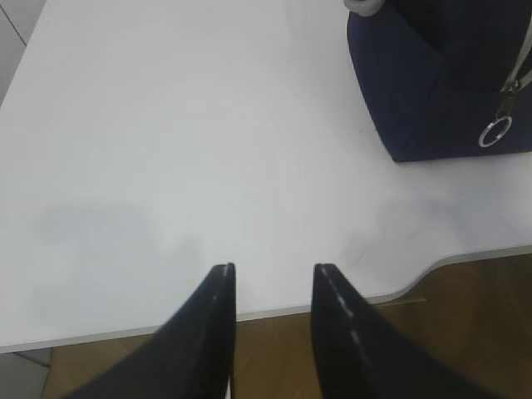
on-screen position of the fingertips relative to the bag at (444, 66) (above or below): below
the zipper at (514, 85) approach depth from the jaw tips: 7.8 inches
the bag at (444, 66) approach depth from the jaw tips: 7.9 inches
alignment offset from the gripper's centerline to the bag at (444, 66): right: 4.8 inches / up: 1.9 inches
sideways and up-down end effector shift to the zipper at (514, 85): right: 6.8 inches / up: 1.4 inches
